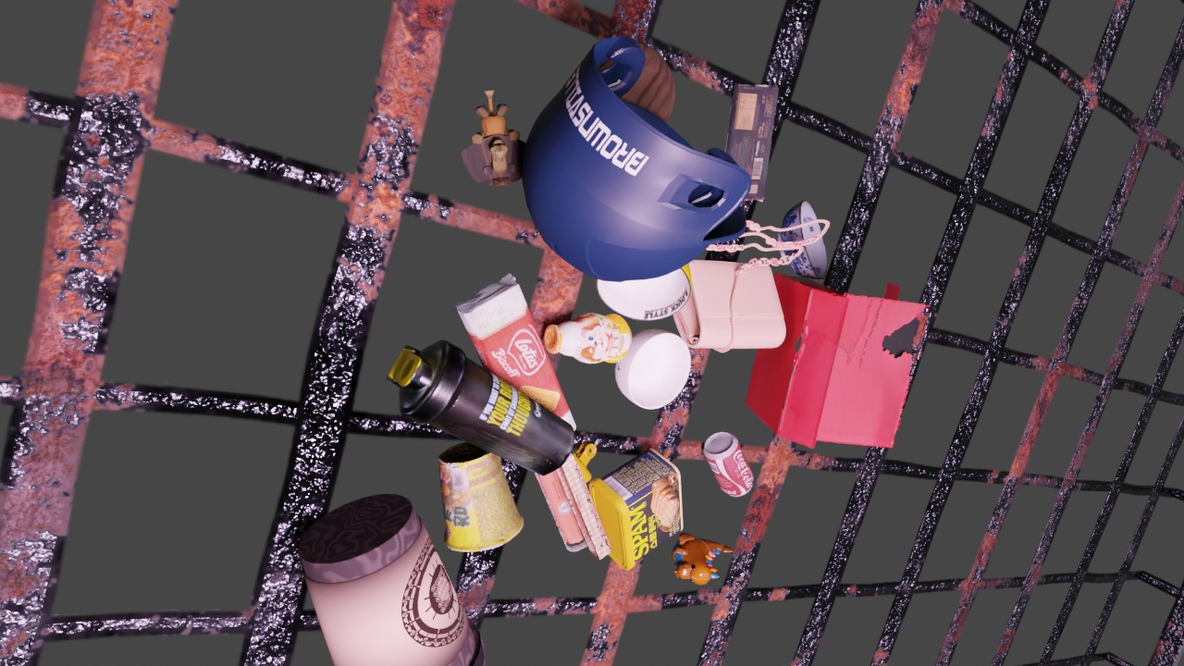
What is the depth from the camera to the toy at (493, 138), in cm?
91.6
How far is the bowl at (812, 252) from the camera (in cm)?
120.5
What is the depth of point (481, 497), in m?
0.966
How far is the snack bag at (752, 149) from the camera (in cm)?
113.4
